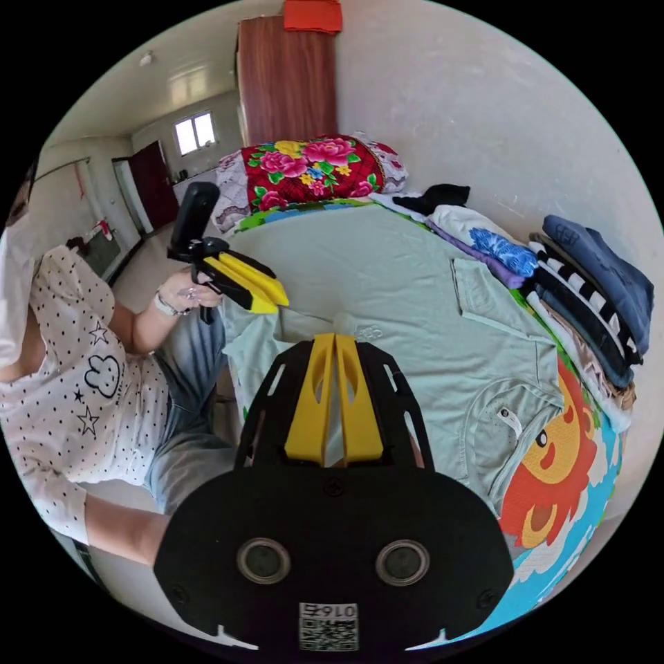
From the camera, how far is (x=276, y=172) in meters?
0.831

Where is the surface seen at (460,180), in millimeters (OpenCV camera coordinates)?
(711, -870, 743)

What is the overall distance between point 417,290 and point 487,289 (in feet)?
0.750

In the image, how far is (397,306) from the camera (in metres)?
0.405

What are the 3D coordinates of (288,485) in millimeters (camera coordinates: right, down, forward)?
(-13, 42, 44)

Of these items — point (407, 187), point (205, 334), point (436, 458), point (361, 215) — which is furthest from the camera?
point (407, 187)

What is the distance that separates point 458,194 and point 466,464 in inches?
46.78

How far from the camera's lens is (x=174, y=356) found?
56.9 centimetres

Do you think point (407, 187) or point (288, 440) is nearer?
point (288, 440)

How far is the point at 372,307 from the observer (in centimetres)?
40.4

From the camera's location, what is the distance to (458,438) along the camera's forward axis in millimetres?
225

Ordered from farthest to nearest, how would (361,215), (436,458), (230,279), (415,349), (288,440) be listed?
(361,215) > (415,349) > (436,458) > (230,279) > (288,440)

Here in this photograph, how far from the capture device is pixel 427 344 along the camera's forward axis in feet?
1.112

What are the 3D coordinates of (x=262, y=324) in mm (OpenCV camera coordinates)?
(-143, -25, 377)

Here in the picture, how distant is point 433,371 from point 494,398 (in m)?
0.126

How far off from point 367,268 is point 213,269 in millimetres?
401

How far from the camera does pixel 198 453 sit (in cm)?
42.8

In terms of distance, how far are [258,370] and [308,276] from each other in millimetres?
278

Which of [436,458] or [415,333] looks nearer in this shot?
[436,458]

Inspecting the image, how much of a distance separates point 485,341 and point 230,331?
1.791 feet

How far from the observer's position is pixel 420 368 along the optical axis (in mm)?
307

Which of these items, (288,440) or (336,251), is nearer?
(288,440)

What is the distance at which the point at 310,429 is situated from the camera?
0.065 meters
